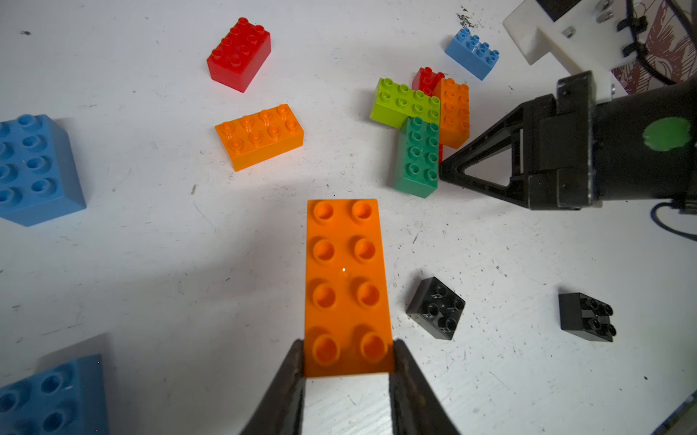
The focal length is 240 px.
How long would a straight line from the orange brick at <346, 286> to the bench at <151, 264> be? (Unit: centimetres)

about 15.3 centimetres

Is the orange brick at <346, 286> small enough across to fit a 6 centimetres opening? Answer yes or no.

yes

What depth does the camera see the orange brick at <346, 286> at? (Unit: centimetres)

about 9.2 centimetres

Find the depth of the bench at <151, 264>. (Unit: centimetres)

about 16.7 centimetres

